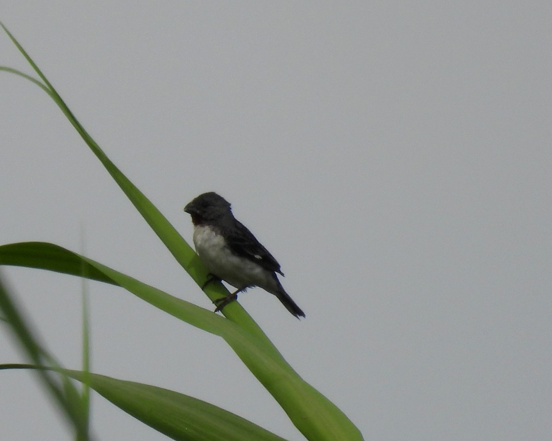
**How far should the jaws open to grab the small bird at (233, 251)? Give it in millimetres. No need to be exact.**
roughly 47mm

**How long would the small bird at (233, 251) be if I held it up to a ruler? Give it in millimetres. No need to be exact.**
roughly 102mm

